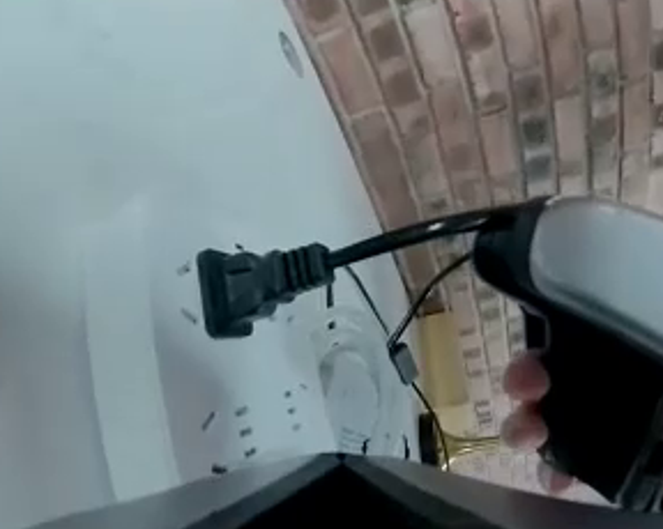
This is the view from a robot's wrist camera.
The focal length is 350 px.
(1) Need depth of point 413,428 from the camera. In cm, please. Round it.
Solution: 46
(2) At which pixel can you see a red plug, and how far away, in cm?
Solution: not visible
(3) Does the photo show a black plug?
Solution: yes
